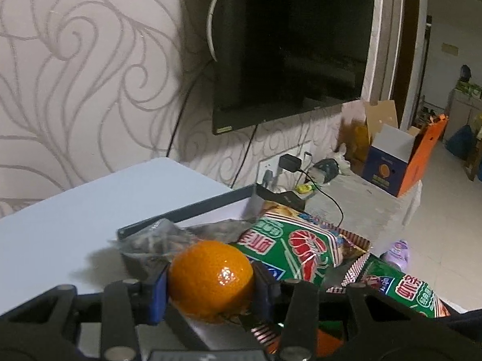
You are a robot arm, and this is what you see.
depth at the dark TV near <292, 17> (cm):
62.7
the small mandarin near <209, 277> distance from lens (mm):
122
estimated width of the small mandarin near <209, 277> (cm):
3.7
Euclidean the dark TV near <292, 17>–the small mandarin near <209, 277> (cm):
72.4
